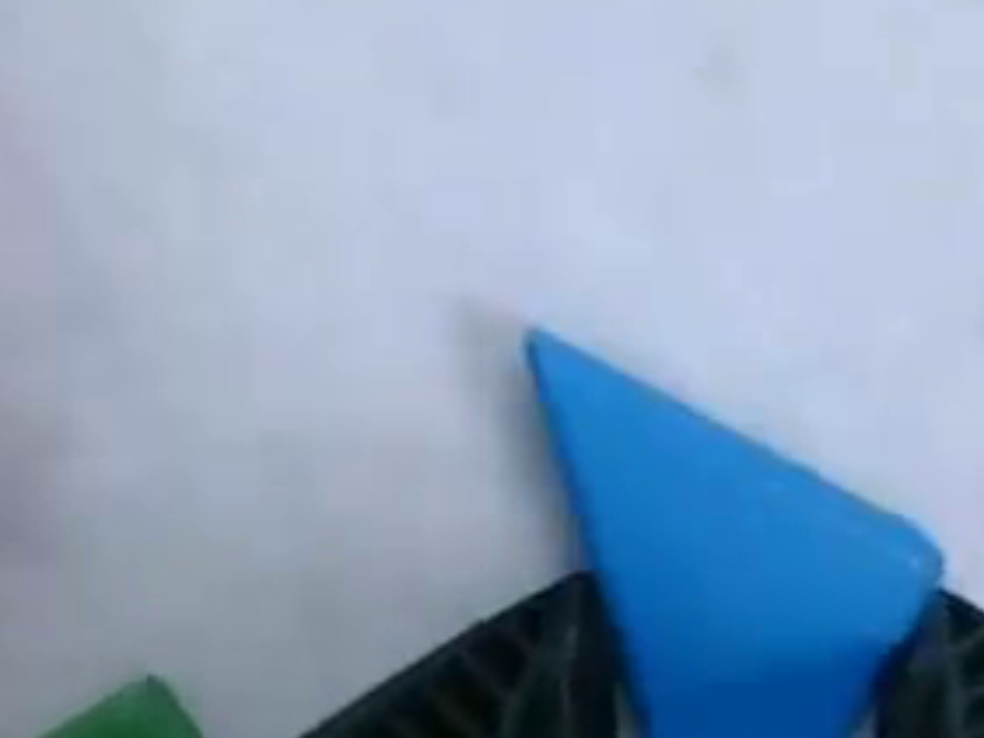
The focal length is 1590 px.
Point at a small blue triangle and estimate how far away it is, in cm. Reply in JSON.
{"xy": [765, 592], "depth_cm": 11.1}
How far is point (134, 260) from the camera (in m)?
0.110
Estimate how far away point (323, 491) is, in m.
0.115
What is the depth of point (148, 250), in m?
0.110
